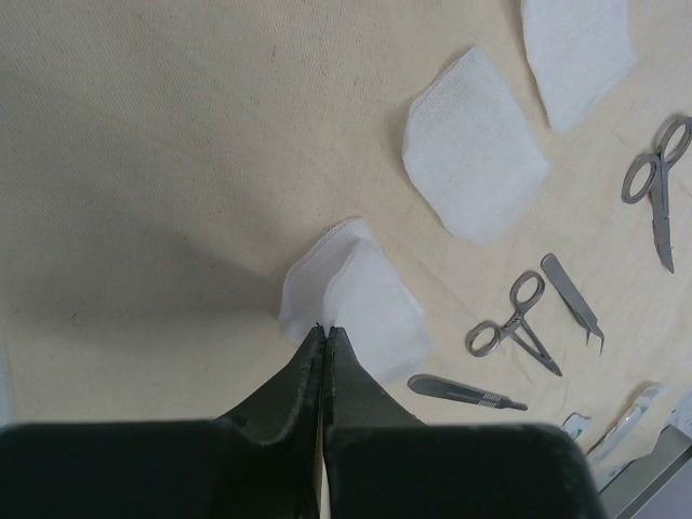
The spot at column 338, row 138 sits 135 millimeters from the camera.
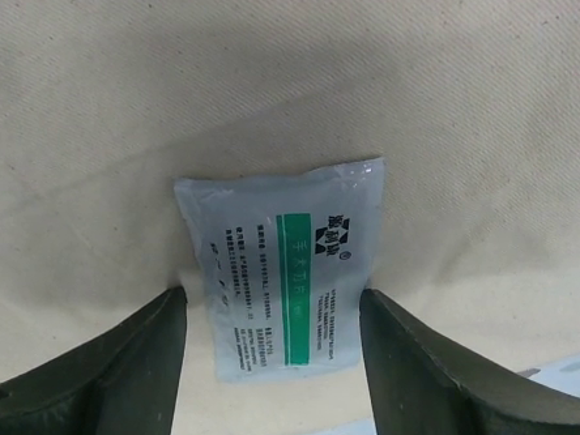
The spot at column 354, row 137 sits 111 millimeters from the camera.
